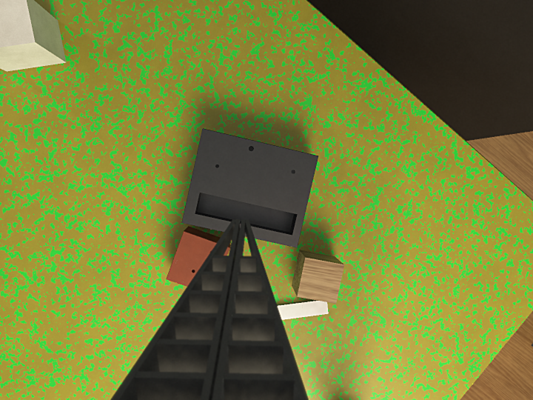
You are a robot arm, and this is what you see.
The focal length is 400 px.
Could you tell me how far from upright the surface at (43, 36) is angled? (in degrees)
about 0 degrees
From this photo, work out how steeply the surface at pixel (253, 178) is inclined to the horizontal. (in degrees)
about 0 degrees
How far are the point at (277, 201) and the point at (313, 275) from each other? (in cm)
about 10.2 centimetres
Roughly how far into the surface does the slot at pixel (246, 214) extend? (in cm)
about 2.6 centimetres
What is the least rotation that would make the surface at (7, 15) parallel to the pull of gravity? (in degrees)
about 90 degrees
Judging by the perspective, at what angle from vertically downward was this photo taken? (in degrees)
about 5 degrees
